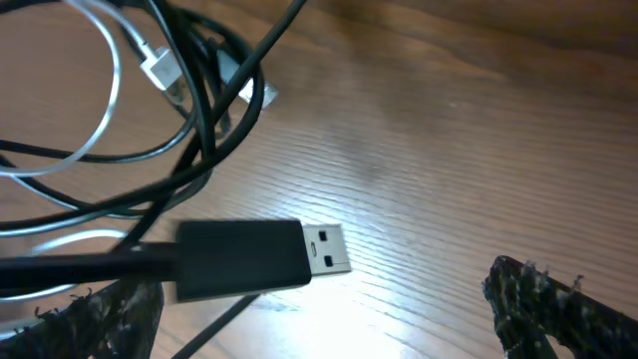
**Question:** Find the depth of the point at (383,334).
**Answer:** about 21.9 centimeters

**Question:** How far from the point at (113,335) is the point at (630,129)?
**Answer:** about 23.3 centimeters

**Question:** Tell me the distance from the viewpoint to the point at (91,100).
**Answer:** about 26.9 centimeters

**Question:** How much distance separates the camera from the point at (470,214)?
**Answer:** about 19.2 centimeters

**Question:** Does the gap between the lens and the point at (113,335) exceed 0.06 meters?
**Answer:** yes

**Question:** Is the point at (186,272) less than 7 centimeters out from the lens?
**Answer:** no

